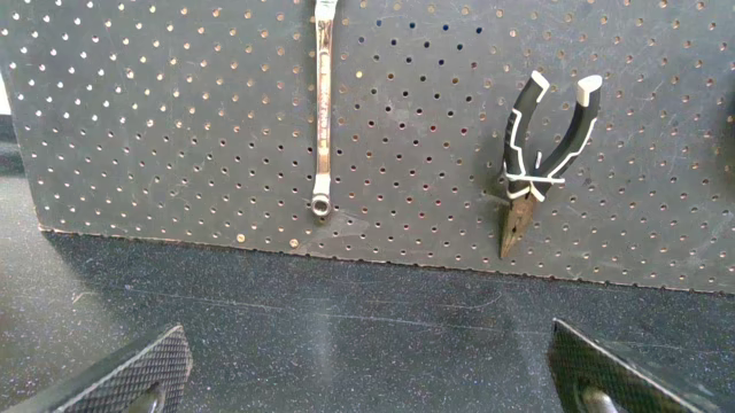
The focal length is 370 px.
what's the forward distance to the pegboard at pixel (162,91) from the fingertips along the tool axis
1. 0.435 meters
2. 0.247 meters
2. 0.247 meters
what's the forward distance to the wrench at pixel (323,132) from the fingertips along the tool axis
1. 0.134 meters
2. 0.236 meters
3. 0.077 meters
2. 0.236 meters
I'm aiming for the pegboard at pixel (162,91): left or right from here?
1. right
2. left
2. left
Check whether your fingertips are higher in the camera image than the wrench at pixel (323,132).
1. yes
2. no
2. no
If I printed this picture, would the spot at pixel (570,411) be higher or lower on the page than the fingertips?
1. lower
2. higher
1. lower
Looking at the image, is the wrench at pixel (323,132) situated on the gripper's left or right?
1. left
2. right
1. left
